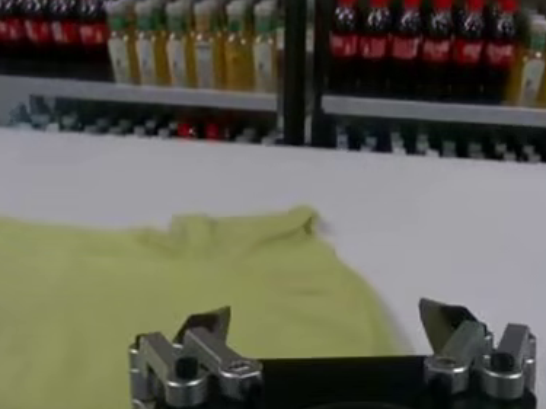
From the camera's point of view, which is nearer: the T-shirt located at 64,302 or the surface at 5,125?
the T-shirt located at 64,302
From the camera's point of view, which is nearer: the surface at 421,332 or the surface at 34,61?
the surface at 421,332
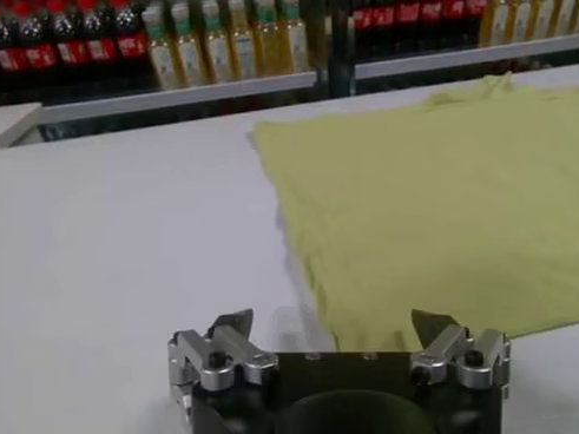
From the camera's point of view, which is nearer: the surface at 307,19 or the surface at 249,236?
the surface at 249,236
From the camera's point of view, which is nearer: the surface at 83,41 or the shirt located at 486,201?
the shirt located at 486,201
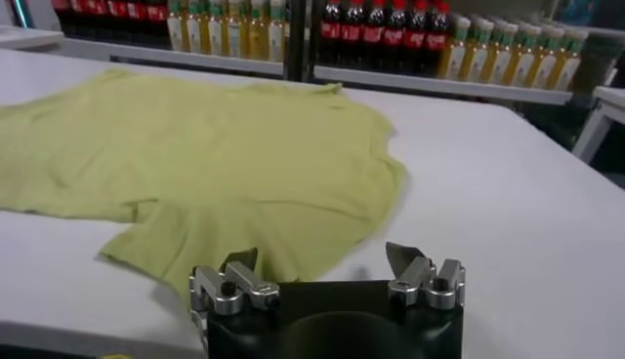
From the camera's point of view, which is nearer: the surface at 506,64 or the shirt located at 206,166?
the shirt located at 206,166
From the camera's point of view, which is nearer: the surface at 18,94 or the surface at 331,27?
the surface at 18,94
